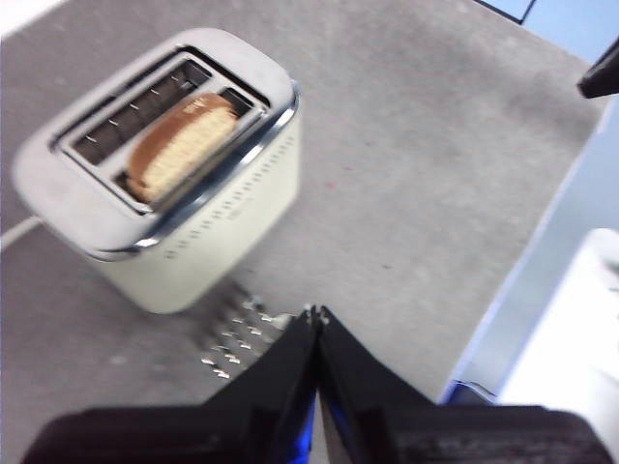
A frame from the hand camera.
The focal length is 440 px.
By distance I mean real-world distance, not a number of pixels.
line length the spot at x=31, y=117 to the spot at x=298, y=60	39 centimeters
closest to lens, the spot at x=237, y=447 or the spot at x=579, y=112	the spot at x=237, y=447
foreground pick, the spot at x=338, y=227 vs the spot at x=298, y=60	the spot at x=338, y=227
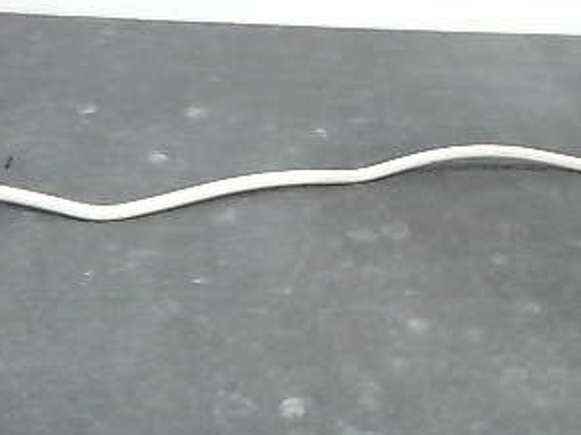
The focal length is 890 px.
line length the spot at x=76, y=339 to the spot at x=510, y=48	48 centimeters
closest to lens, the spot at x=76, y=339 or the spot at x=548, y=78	the spot at x=76, y=339
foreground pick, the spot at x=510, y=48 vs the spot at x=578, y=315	the spot at x=578, y=315
